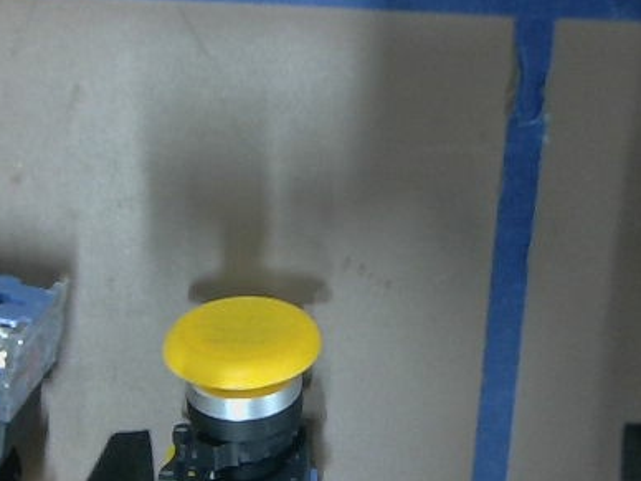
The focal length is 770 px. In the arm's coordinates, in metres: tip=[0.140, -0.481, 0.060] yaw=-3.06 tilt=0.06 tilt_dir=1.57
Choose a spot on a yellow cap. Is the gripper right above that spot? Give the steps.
Yellow cap: at (238, 341)
Spot straight below the gripper: (368, 343)
Gap right in the image ≈ -0.032 m
Gap up in the image ≈ 0.011 m
Image right, in the arm's axes = (cos(yaw), sin(yaw)) = (cos(-3.06), sin(-3.06)) = (-0.997, -0.082)
Image up, in the arm's axes = (-sin(yaw), cos(yaw)) = (0.082, -0.997)
Move = gap right * image right + gap up * image up = -0.032 * (-0.997, -0.082) + 0.011 * (0.082, -0.997) = (0.033, -0.008) m
Target = tip + move = (0.140, -0.481) + (0.033, -0.008) = (0.173, -0.489) m
Length of the move = sqrt(0.033^2 + (-0.008)^2) = 0.034 m
Lined up (within 0.02 m)? 0.034 >= 0.02, so no
